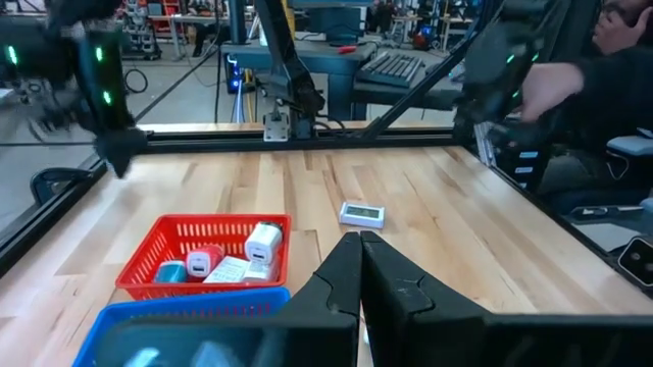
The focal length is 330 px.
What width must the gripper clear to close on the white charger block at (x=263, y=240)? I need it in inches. about 1.2 in
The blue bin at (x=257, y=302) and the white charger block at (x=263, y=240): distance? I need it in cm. about 6.4 cm
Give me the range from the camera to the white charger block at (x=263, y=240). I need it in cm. about 33.1 cm
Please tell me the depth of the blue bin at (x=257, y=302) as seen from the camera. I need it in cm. about 28.8 cm
